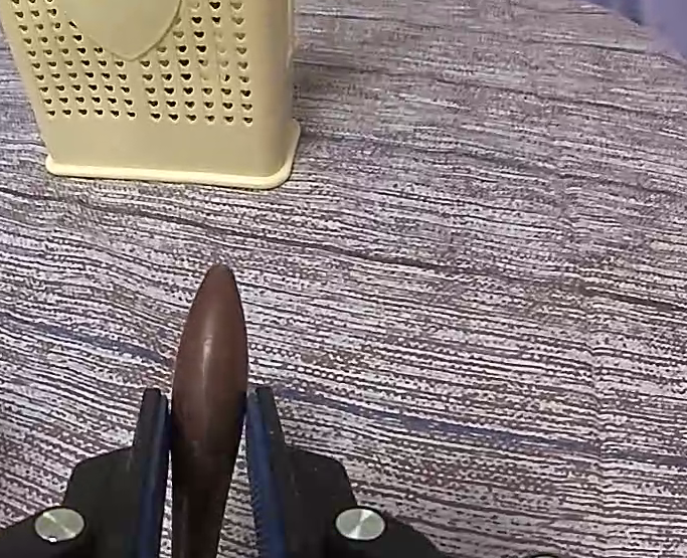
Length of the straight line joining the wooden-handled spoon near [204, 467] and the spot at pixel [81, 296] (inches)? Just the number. 6.0
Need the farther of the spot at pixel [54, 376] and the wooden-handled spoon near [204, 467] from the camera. spot at pixel [54, 376]
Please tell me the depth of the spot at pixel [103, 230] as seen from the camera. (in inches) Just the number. 10.6
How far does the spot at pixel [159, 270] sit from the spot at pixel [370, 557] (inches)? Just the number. 7.9
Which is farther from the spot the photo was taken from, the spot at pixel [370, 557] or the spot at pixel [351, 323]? spot at pixel [351, 323]
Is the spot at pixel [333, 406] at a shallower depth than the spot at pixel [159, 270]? yes
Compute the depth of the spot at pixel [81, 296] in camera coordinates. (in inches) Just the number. 9.5
